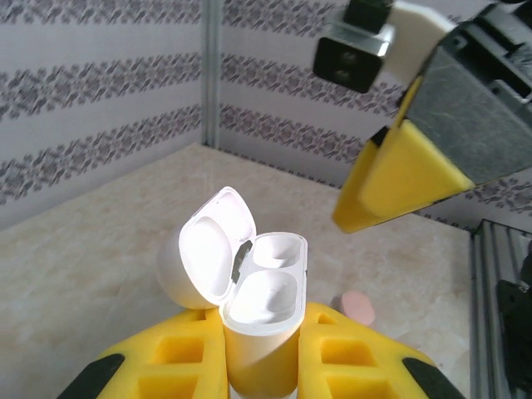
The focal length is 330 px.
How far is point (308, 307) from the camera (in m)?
0.084
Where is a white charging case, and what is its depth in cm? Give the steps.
Position in the image: (214, 262)
Edges: (180, 229), (303, 314)
Span in the image = sqrt((303 - 180)^2 + (314 - 229)^2) = 150 px
Real span ≈ 3.6 cm
Depth = focal length * real span / span in the image = 330 * 3.6 / 150 = 7.9 cm
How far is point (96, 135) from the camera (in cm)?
65.7
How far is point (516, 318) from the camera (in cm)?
45.3
